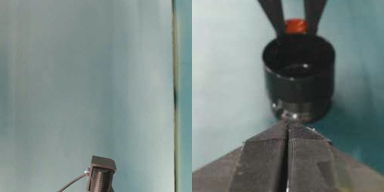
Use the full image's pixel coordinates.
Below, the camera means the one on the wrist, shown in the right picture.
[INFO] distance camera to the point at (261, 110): 0.513 metres
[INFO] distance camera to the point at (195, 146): 0.483 metres
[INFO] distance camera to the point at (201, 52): 0.597 metres
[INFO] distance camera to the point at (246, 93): 0.535 metres
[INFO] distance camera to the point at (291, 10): 0.647 metres
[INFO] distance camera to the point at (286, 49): 0.483 metres
